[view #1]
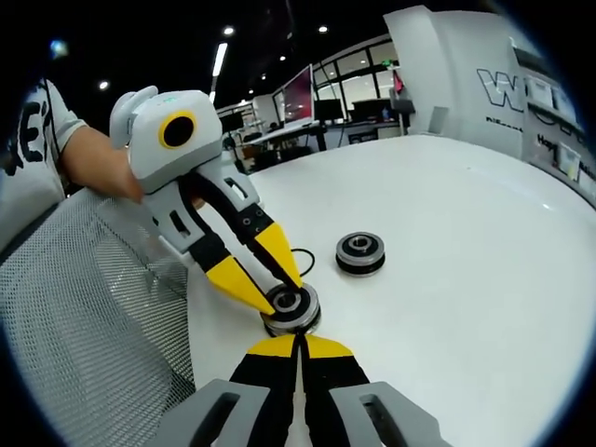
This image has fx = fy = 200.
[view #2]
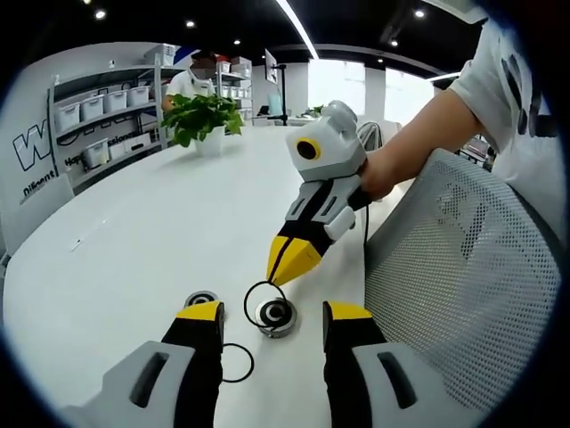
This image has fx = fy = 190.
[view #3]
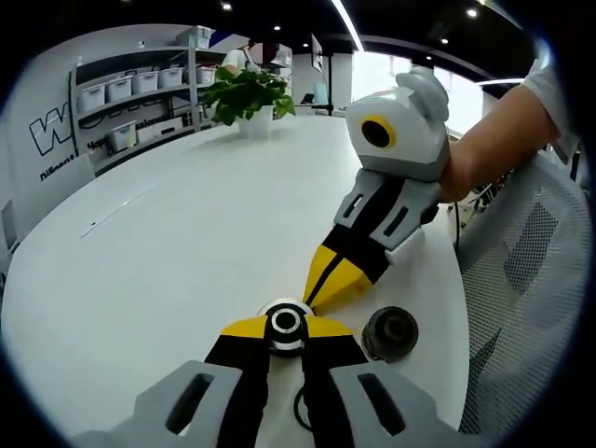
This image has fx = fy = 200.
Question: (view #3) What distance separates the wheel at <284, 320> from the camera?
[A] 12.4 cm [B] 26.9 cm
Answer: A

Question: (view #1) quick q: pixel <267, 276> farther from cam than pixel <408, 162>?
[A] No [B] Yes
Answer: A

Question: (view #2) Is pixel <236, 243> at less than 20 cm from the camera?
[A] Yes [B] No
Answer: B

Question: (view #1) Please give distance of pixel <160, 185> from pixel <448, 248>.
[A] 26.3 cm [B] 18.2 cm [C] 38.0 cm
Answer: A

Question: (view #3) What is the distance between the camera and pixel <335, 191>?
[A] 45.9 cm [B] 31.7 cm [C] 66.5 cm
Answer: B

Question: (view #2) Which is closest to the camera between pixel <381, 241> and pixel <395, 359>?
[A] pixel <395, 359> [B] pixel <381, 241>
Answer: A

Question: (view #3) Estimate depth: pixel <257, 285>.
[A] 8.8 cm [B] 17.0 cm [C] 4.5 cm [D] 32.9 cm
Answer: B

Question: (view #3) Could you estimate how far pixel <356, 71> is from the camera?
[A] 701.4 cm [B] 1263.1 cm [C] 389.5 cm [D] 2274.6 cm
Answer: C

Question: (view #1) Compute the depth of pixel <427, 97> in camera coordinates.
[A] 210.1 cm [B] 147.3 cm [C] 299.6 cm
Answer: B

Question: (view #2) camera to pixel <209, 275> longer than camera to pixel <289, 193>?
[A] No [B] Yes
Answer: A

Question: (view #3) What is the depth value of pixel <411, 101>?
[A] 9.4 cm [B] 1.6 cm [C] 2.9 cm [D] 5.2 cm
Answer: A

